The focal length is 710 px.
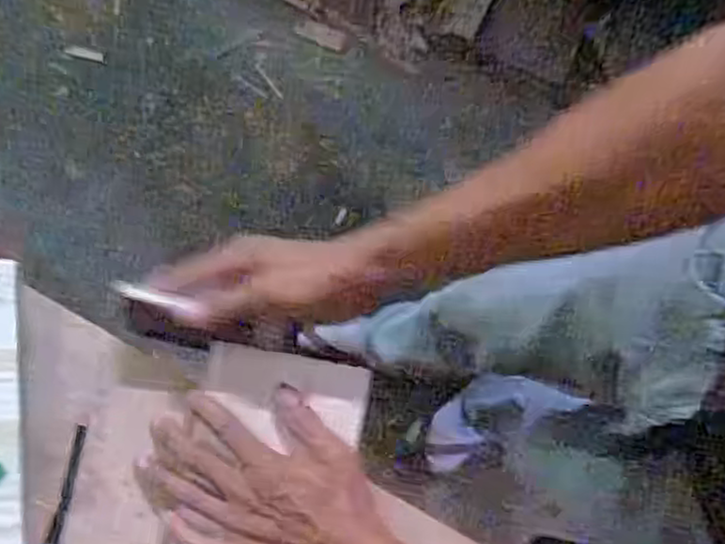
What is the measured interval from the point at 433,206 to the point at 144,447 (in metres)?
0.258

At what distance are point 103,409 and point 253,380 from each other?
4.47 inches

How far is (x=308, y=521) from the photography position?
44.7 cm

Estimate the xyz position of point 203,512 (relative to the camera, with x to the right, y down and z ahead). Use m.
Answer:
(-0.109, 0.165, 0.456)

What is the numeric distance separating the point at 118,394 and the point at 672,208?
14.40 inches

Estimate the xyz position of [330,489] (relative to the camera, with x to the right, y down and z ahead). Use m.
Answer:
(-0.022, 0.145, 0.457)

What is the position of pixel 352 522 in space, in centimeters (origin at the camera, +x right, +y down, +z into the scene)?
(-0.7, 16.2, 44.1)

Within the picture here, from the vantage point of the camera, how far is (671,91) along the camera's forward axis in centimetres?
39.2

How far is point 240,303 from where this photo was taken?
18.50 inches

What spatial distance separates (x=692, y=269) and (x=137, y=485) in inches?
17.18

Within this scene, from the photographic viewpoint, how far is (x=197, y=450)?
0.470m

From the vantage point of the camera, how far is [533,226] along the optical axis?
43.4cm

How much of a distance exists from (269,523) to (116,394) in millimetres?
149

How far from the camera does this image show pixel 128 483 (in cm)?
47.7

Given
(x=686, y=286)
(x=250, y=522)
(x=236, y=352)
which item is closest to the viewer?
(x=250, y=522)

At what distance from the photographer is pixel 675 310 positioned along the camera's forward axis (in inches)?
23.08

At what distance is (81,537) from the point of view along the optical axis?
0.462m

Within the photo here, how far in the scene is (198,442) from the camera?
0.473 m

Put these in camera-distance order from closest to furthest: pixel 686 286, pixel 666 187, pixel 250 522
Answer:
1. pixel 666 187
2. pixel 250 522
3. pixel 686 286

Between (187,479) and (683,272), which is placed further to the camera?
(683,272)

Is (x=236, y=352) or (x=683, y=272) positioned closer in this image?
(x=236, y=352)

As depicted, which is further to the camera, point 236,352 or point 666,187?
point 236,352
